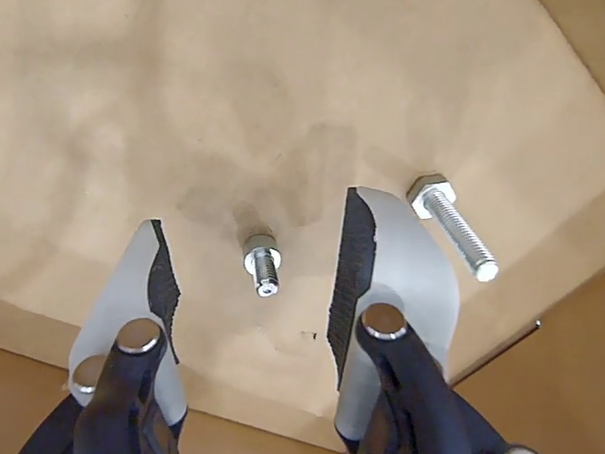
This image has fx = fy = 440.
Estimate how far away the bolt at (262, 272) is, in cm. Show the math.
Actual span ~ 2.1 cm
Edge pixels: (262, 232), (262, 297)
Span in pixels = 297 - 232 = 65 px
Distance from the camera = focal length * actual span / span in pixels = 440 * 2.1 / 65 = 14.2 cm
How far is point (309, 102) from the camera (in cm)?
12.3
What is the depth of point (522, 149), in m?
0.14
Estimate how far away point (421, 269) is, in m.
0.09
